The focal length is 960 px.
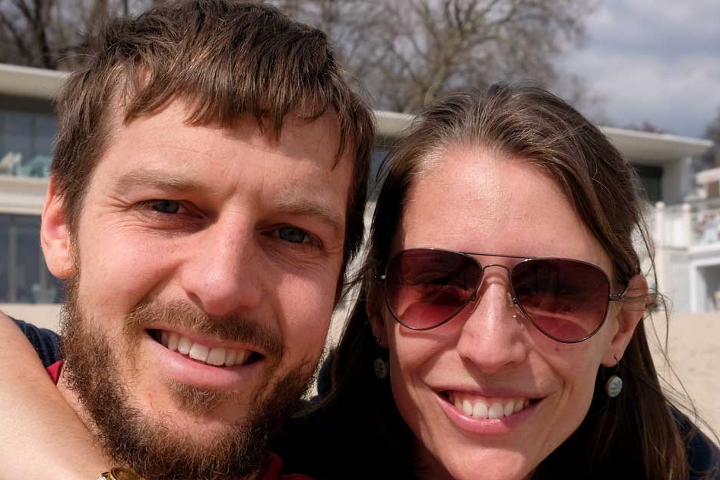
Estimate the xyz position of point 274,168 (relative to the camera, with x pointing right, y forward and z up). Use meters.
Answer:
(-0.17, 1.90, 0.14)

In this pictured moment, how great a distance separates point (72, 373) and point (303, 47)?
84 centimetres

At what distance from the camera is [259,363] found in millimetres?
1857

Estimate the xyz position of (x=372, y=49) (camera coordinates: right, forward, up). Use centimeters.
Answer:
(47, 3665, 718)

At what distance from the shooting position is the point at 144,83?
1972 millimetres

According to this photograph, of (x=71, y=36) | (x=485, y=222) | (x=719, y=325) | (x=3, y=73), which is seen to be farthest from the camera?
(x=71, y=36)

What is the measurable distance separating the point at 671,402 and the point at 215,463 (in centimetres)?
140

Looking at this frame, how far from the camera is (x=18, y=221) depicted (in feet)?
91.4

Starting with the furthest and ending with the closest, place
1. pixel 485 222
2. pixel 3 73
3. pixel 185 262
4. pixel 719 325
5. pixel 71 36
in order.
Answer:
pixel 71 36 > pixel 3 73 > pixel 719 325 > pixel 485 222 > pixel 185 262

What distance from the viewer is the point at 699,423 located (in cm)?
261

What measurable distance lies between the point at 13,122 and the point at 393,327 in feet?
99.0

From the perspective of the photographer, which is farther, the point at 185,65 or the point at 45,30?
the point at 45,30

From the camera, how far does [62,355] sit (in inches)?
83.7

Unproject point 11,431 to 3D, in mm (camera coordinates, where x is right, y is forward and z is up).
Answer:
(-634, 1721, -348)

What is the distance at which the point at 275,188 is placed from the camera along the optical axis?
1886 millimetres

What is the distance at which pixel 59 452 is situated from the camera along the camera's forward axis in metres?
1.72

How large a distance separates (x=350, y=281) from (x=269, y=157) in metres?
0.69

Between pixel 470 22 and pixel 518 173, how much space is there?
36271 mm

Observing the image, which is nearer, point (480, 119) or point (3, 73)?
point (480, 119)

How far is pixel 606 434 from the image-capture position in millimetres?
2418

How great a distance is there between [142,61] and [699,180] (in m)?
52.0

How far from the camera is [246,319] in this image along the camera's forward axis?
1.82 meters

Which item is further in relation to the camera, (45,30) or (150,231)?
(45,30)
